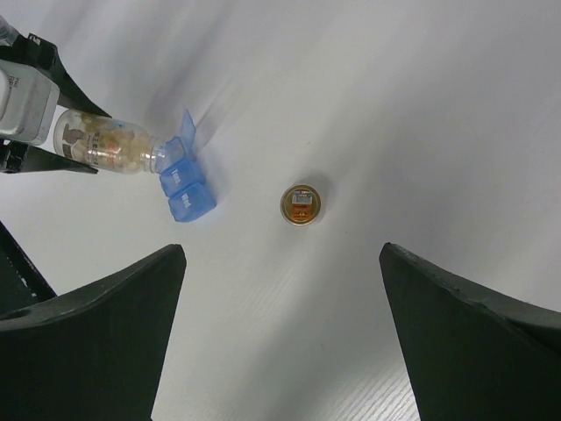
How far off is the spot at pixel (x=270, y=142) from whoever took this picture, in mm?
339 millimetres
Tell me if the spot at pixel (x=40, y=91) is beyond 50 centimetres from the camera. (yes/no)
No
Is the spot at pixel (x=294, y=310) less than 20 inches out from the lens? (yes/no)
Yes
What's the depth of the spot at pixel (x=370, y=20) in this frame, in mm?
322 millimetres
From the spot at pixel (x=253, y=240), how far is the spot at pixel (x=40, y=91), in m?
0.20 metres
